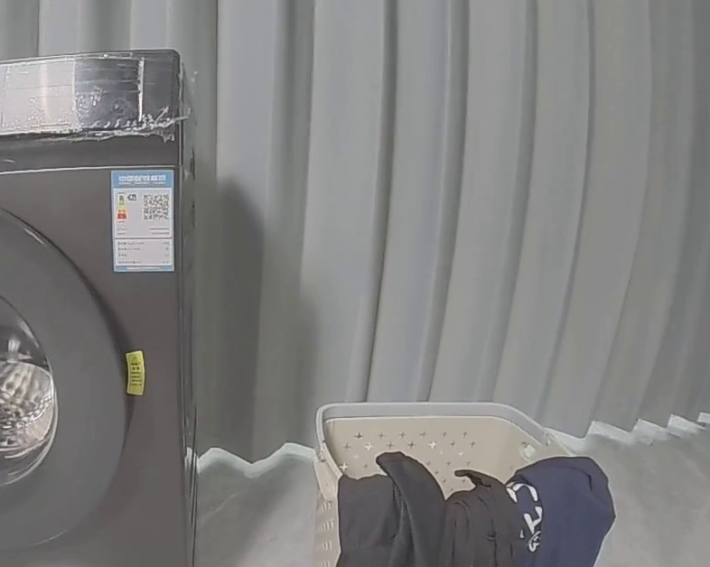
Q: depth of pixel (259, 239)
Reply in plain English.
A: Roughly 39.8 in.
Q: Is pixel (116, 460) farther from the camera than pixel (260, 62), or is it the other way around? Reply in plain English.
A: That would be pixel (260, 62).
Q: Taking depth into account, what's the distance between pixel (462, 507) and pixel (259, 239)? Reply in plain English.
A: It's about 26.8 in.
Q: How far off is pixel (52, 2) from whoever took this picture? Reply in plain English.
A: Maybe 31.9 in.
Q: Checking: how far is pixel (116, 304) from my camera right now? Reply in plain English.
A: Roughly 18.3 in.
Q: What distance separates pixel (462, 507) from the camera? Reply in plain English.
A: About 22.1 in from the camera.
